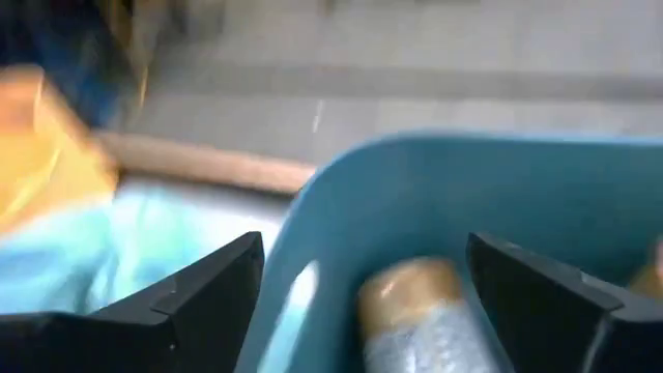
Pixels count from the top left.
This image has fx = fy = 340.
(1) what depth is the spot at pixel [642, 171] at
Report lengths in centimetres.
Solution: Roughly 13.8 centimetres.
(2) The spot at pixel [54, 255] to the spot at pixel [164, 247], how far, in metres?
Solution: Roughly 0.077 metres.
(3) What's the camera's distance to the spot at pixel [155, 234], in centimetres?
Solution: Roughly 27.5 centimetres.
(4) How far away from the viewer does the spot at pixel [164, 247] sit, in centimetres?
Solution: Roughly 27.6 centimetres.
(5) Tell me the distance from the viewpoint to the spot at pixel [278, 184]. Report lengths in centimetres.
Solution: Roughly 30.9 centimetres.
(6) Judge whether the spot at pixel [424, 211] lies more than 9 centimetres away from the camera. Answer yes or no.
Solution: Yes.
